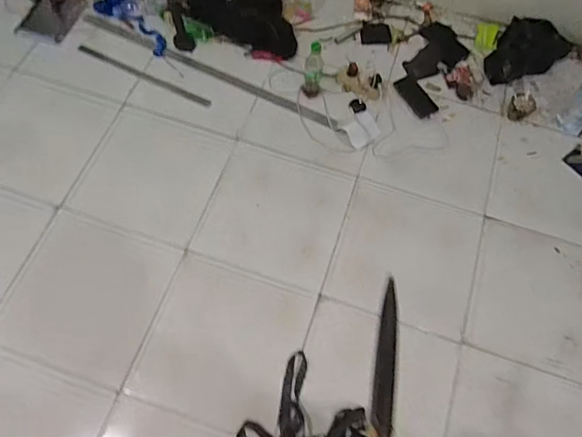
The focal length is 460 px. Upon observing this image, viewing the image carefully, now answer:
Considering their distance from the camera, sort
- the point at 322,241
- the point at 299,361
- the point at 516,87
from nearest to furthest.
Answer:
the point at 299,361 → the point at 322,241 → the point at 516,87

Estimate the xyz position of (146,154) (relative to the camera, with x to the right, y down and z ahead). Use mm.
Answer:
(-448, -199, 1411)

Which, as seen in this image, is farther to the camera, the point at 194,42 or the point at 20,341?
the point at 194,42

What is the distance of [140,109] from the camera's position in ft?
4.858

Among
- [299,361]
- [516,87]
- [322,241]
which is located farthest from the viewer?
[516,87]

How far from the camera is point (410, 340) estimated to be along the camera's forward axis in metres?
1.212

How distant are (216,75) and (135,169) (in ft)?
1.421

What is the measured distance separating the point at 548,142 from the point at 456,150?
0.312 m

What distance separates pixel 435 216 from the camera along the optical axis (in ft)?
4.432

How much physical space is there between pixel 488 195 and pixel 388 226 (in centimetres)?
33.2

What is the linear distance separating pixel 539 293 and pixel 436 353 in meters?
0.351

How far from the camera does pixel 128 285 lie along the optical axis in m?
1.241

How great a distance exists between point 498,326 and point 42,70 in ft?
5.256

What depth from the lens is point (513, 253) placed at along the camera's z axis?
1312mm

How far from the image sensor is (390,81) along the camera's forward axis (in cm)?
153.7

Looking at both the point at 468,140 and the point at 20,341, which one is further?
the point at 468,140

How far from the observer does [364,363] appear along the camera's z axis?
1178mm

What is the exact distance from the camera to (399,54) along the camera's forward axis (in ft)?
5.189

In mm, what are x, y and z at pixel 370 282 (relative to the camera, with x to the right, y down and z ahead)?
(223, 181, 1282)

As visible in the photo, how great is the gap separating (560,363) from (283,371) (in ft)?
2.392

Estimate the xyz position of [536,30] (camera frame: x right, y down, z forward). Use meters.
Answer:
(0.829, -0.635, 1.538)

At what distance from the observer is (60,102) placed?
1.401m

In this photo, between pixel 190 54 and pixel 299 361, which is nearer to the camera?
pixel 299 361
